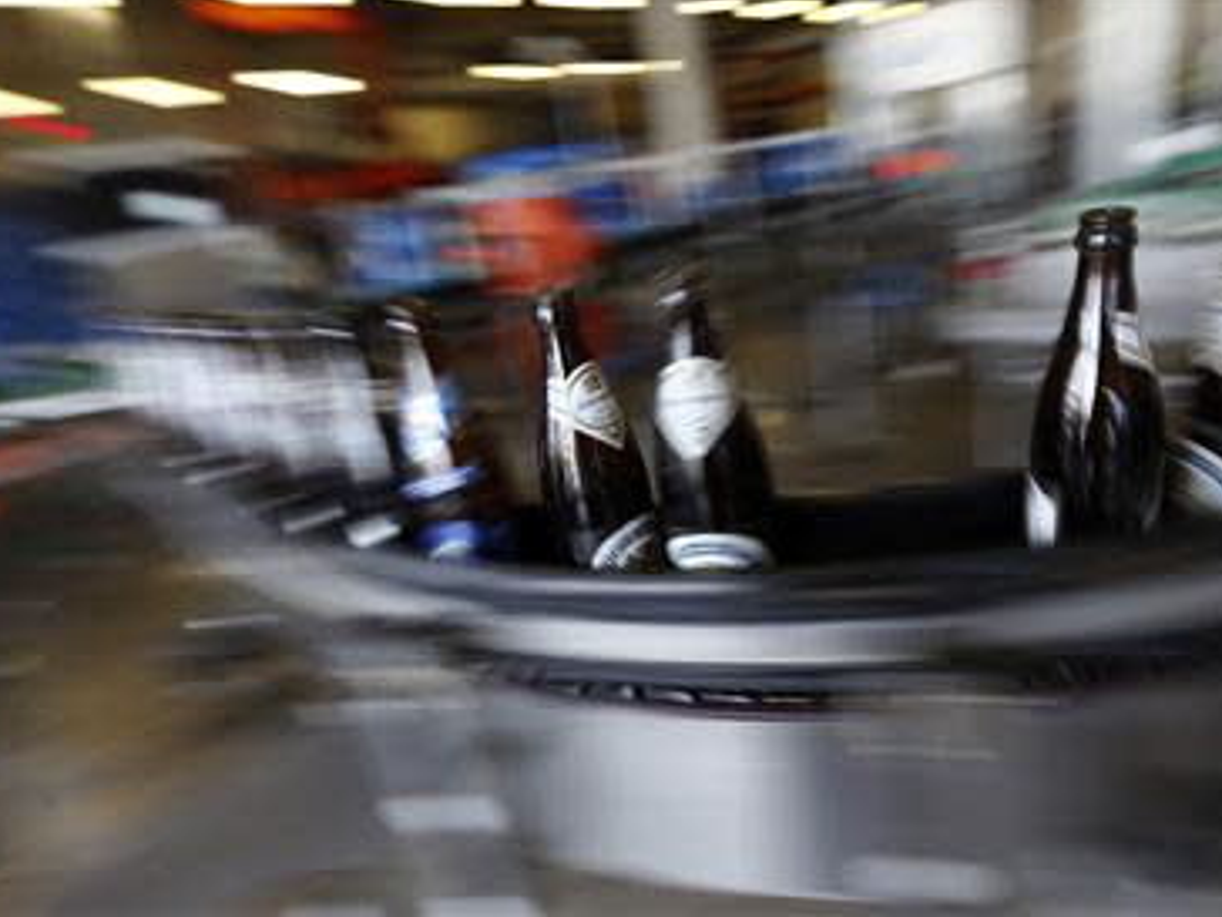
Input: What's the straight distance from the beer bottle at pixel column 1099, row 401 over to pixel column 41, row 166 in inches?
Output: Around 39.7 in.
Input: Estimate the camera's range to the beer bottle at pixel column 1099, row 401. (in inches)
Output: Roughly 28.6 in from the viewpoint.
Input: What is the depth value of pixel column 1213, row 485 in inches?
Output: Looks like 26.8 in.
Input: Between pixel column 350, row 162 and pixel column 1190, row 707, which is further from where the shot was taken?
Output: Pixel column 350, row 162, I'd say.
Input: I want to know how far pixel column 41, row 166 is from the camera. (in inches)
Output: Estimated at 41.0 in.
